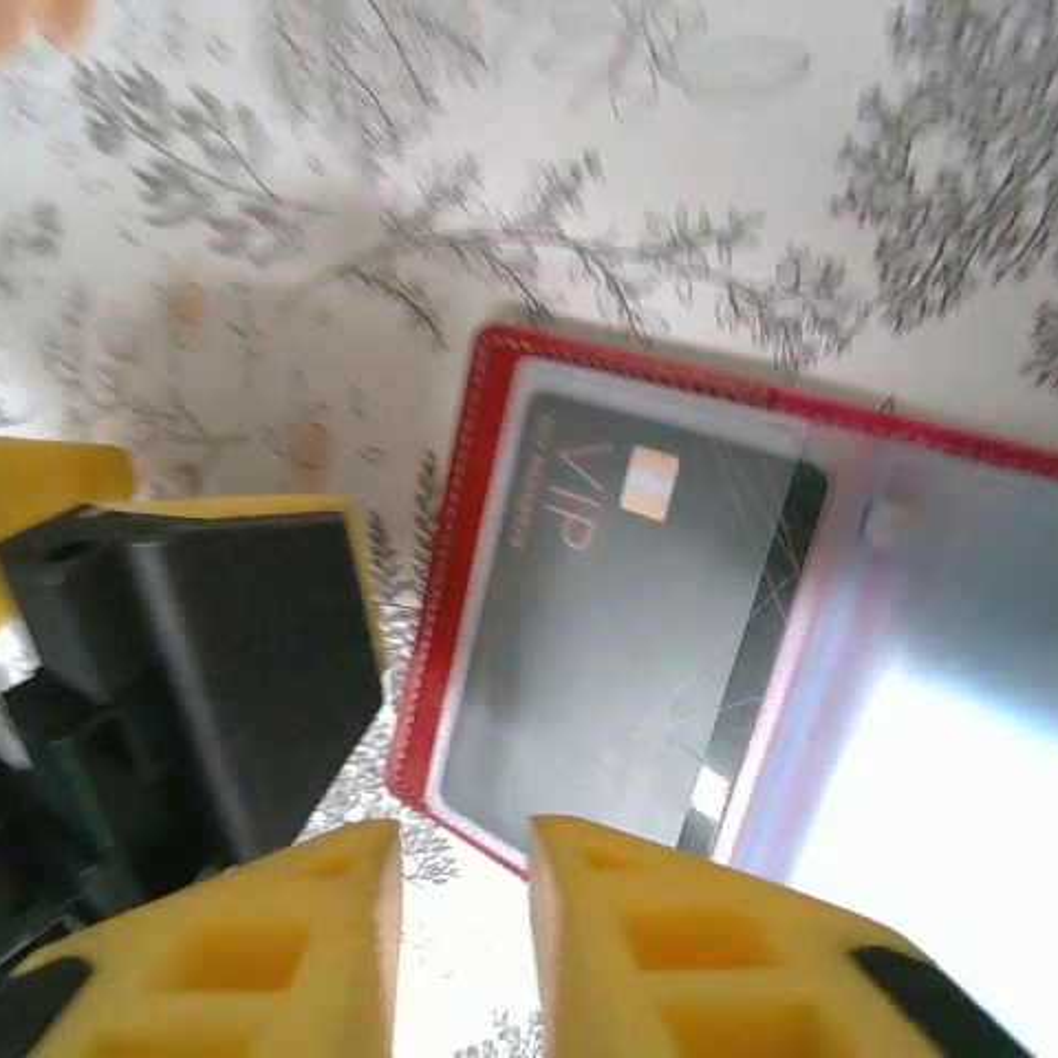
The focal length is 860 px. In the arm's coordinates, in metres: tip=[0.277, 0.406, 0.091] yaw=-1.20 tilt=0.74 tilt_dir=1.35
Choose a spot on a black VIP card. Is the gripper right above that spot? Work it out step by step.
Black VIP card: pixel (653, 538)
Where the gripper would land: (693, 722)
Offset right in the image ≈ -0.005 m
Offset up in the image ≈ 0.031 m
Image right, in the arm's axes = (cos(yaw), sin(yaw)) = (cos(-1.20), sin(-1.20)) = (0.362, -0.932)
Image up, in the arm's axes = (-sin(yaw), cos(yaw)) = (0.932, 0.362)
Move = offset right * image right + offset up * image up = -0.005 * (0.362, -0.932) + 0.031 * (0.932, 0.362) = (0.027, 0.016) m
Target = tip + move = (0.277, 0.406) + (0.027, 0.016) = (0.304, 0.422) m
Distance to move = sqrt(0.027^2 + 0.016^2) = 0.031 m
Lined up (within 0.02 m)? 0.031 >= 0.02, so no
